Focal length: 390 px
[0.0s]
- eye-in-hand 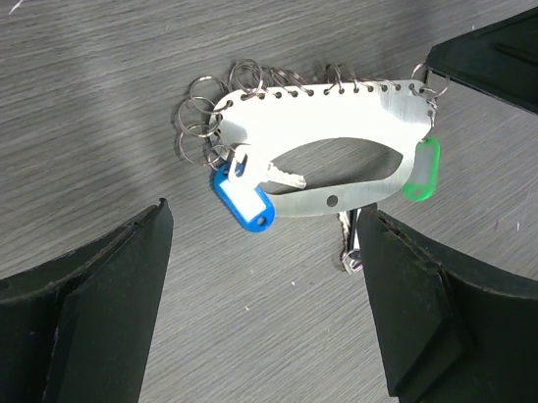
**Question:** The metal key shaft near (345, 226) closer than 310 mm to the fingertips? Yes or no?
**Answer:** Yes.

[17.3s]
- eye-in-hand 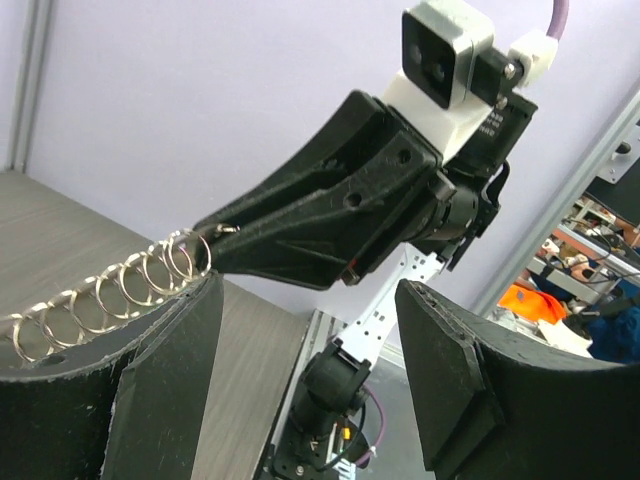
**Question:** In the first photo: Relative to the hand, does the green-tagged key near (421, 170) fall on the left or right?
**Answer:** I'd say right.

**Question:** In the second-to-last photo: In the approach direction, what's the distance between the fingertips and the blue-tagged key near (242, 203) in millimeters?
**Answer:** 45 mm from the fingertips.

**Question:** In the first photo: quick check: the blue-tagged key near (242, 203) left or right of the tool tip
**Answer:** Looks like left.

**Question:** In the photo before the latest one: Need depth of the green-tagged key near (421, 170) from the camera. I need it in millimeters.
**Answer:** It's roughly 275 mm from the lens.

